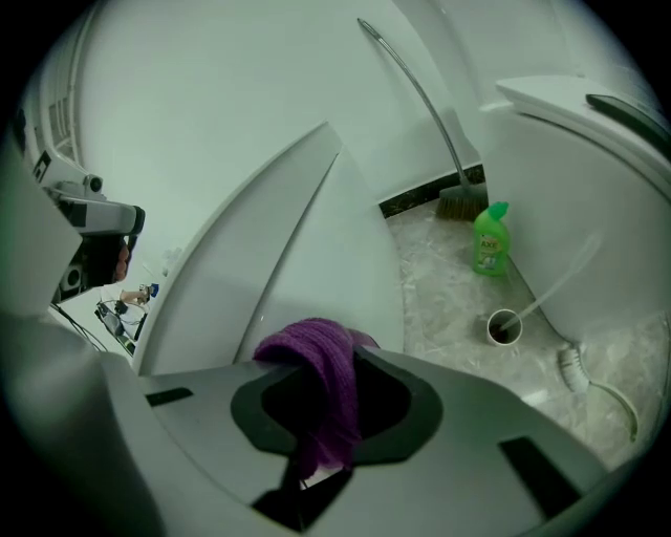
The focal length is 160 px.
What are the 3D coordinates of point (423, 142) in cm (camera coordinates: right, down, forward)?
(33.7, -50.3, 47.9)

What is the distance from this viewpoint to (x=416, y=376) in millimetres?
61

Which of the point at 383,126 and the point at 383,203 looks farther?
the point at 383,203

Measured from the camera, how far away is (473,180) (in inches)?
20.72

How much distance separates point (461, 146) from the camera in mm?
441

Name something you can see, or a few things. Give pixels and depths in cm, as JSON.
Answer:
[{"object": "purple cloth", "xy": [315, 351], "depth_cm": 8.8}]

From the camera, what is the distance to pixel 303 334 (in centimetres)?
9.5

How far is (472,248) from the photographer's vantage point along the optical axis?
431mm

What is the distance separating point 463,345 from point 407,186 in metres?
0.649

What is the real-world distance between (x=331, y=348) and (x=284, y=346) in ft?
0.094

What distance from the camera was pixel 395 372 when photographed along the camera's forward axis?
6.6cm

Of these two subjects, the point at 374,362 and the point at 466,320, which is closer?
the point at 374,362

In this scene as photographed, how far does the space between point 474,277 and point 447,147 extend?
0.528 m

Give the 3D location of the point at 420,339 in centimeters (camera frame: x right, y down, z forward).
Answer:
(23.2, 19.6, 38.9)

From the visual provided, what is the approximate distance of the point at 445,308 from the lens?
396 millimetres

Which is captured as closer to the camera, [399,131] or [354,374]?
[354,374]

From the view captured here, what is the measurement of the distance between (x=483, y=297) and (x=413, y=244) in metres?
0.317

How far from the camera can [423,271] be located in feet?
1.650
